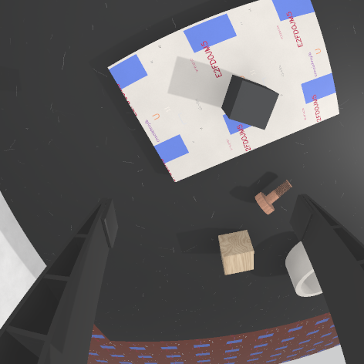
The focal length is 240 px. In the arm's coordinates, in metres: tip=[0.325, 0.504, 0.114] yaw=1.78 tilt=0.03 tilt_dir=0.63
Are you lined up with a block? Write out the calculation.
Block: pixel (249, 102)
Where the gripper would land: (191, 128)
Error right in the picture: about 0.038 m
Error up in the picture: about 0.030 m
Picture right, in the arm's axes = (cos(yaw), sin(yaw)) = (cos(1.78), sin(1.78)) = (-0.208, 0.978)
Picture up, in the arm's axes = (-sin(yaw), cos(yaw)) = (-0.978, -0.208)
Move = error right * picture right + error up * picture up = 0.038 * (-0.208, 0.978) + 0.030 * (-0.978, -0.208) = (-0.037, 0.031) m
New position = tip + move = (0.325, 0.504) + (-0.037, 0.031) = (0.288, 0.535) m
Distance to move = sqrt((-0.037)^2 + 0.031^2) = 0.048 m
Lined up (within 0.02 m)? 0.048 >= 0.02, so no
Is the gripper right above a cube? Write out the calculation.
Cube: pixel (236, 252)
Where the gripper would land: (191, 128)
Error right in the picture: about 0.052 m
Error up in the picture: about -0.133 m
Picture right, in the arm's axes = (cos(yaw), sin(yaw)) = (cos(1.78), sin(1.78)) = (-0.208, 0.978)
Picture up, in the arm's axes = (-sin(yaw), cos(yaw)) = (-0.978, -0.208)
Move = error right * picture right + error up * picture up = 0.052 * (-0.208, 0.978) + (-0.133) * (-0.978, -0.208) = (0.119, 0.079) m
New position = tip + move = (0.325, 0.504) + (0.119, 0.079) = (0.444, 0.583) m
Distance to move = sqrt(0.119^2 + 0.079^2) = 0.143 m
Lined up (within 0.02 m)? 0.143 >= 0.02, so no
